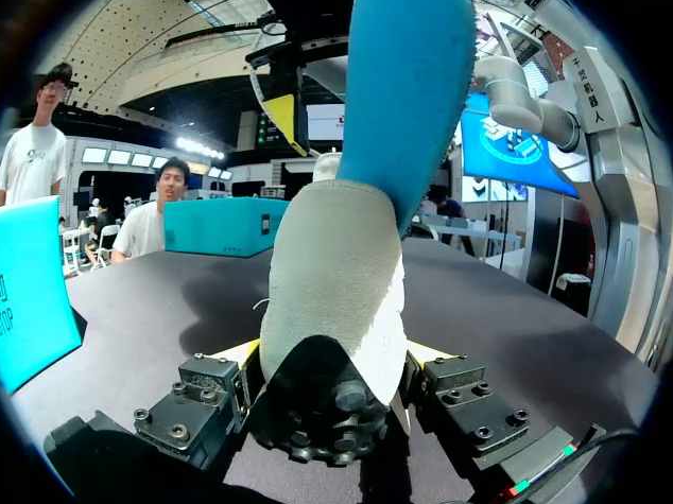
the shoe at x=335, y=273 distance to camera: 6.6 centimetres
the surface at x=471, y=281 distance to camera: 38.3 centimetres
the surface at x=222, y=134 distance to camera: 511.9 centimetres
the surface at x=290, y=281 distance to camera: 6.8 centimetres
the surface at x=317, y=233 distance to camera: 6.8 centimetres
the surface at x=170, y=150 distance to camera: 464.0 centimetres
